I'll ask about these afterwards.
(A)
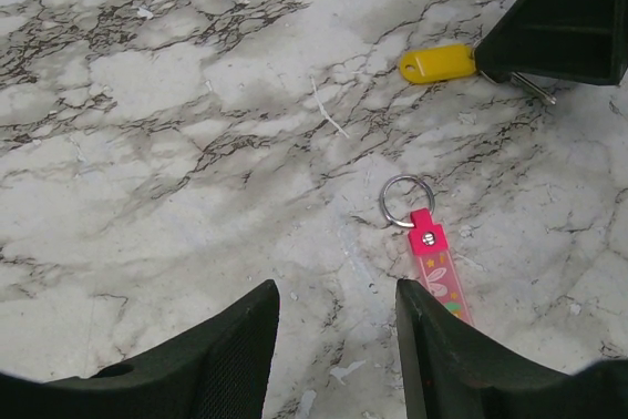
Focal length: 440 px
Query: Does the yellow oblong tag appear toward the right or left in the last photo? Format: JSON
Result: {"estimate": "right"}
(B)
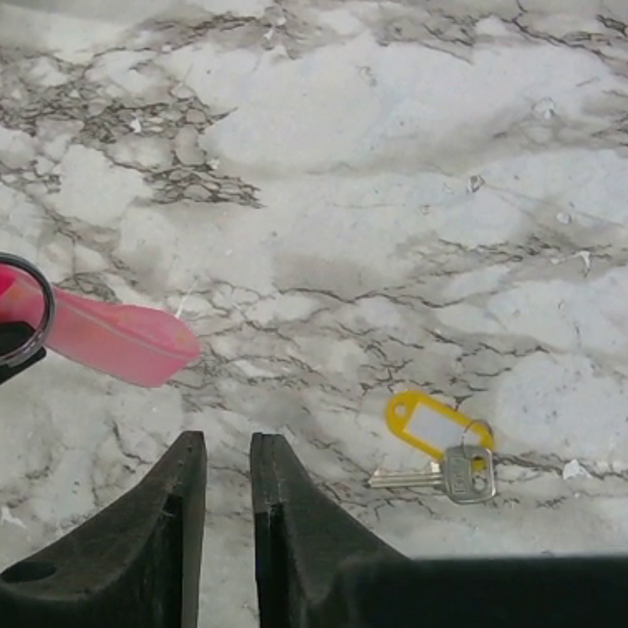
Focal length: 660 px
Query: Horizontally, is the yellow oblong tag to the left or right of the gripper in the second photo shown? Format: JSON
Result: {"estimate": "right"}
